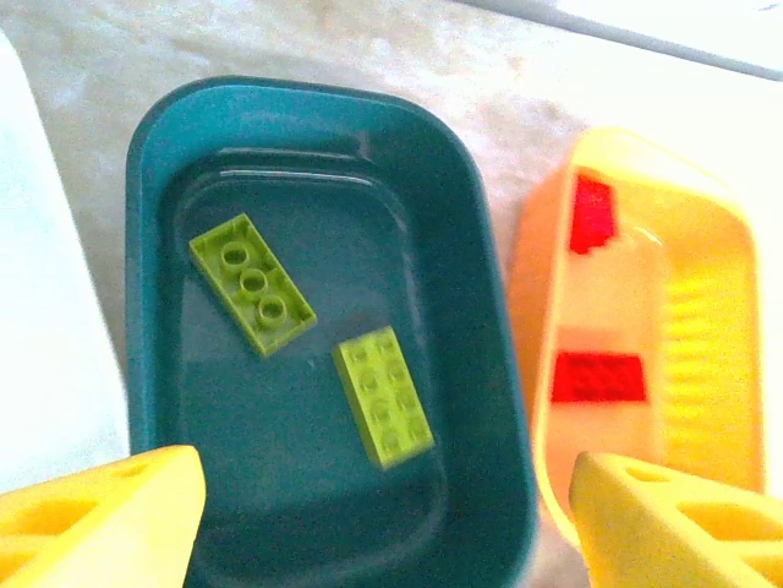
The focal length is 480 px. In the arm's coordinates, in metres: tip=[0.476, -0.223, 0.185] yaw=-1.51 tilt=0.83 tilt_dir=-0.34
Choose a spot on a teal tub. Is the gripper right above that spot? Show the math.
Teal tub: at (357, 186)
Going straight down, the gripper lands at: (258, 453)
Offset right in the picture ≈ 0.044 m
Offset up in the picture ≈ 0.152 m
Picture right, in the arm's axes = (cos(yaw), sin(yaw)) = (cos(-1.51), sin(-1.51)) = (0.061, -0.998)
Picture up, in the arm's axes = (-sin(yaw), cos(yaw)) = (0.998, 0.061)
Move = offset right × picture right + offset up × picture up = 0.044 × (0.061, -0.998) + 0.152 × (0.998, 0.061) = (0.154, -0.035) m
Target = tip + move = (0.476, -0.223) + (0.154, -0.035) = (0.630, -0.258) m
Length of the move = √(0.154² + (-0.035)²) = 0.158 m
Lined up (within 0.02 m)? 0.158 ≥ 0.02, so no
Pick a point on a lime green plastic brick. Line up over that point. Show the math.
Lime green plastic brick: at (233, 256)
Going straight down, the gripper lands at: (258, 453)
Offset right in the picture ≈ -0.022 m
Offset up in the picture ≈ 0.093 m
Picture right, in the arm's axes = (cos(yaw), sin(yaw)) = (cos(-1.51), sin(-1.51)) = (0.061, -0.998)
Picture up, in the arm's axes = (-sin(yaw), cos(yaw)) = (0.998, 0.061)
Move = offset right × picture right + offset up × picture up = -0.022 × (0.061, -0.998) + 0.093 × (0.998, 0.061) = (0.091, 0.028) m
Target = tip + move = (0.476, -0.223) + (0.091, 0.028) = (0.567, -0.195) m
Length of the move = √(0.091² + 0.028²) = 0.095 m
Lined up before moving (within 0.02 m)? 0.095 ≥ 0.02, so no
